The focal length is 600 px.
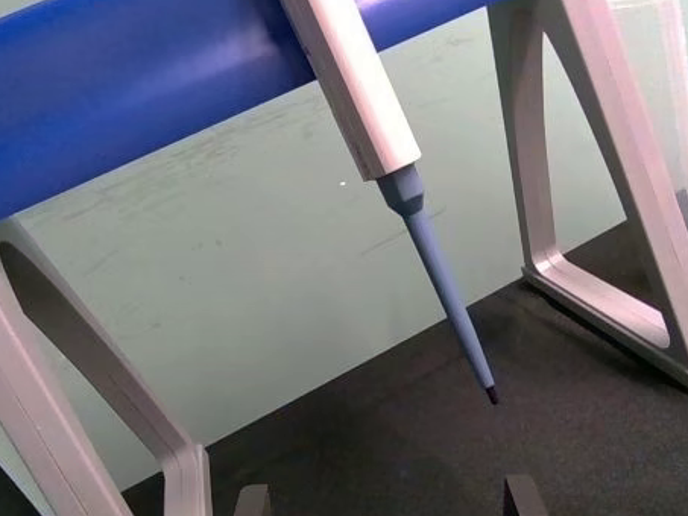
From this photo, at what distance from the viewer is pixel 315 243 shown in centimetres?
70.6

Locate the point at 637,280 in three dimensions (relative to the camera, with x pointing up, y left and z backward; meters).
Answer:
(-0.014, -0.191, -0.383)

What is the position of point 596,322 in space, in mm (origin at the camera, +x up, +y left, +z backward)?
(-39, -154, -360)

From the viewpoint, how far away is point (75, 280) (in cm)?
64.1

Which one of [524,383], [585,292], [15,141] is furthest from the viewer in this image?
[585,292]

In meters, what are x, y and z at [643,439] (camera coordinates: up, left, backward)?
(-0.087, -0.144, -0.280)

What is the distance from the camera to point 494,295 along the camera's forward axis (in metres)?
0.436

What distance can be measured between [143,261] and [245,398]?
207mm

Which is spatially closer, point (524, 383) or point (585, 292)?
point (524, 383)

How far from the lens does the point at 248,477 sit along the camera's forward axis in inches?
14.45

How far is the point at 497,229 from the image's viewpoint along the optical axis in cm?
77.4

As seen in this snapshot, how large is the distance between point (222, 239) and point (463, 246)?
304 mm

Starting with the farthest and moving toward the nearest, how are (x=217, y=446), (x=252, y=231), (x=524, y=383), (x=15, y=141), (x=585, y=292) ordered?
(x=252, y=231)
(x=217, y=446)
(x=585, y=292)
(x=524, y=383)
(x=15, y=141)

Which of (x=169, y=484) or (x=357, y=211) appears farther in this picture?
(x=357, y=211)

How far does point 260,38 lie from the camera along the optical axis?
0.819 feet

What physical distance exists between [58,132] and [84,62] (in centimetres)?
3.0

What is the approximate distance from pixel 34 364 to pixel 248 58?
15.1 cm

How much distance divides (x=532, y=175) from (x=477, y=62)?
0.376m

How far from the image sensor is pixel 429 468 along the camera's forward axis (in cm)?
31.5

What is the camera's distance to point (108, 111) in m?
0.246

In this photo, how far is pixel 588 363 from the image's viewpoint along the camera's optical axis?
33.8 cm

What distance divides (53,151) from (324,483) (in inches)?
8.67

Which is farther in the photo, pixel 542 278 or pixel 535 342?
pixel 542 278
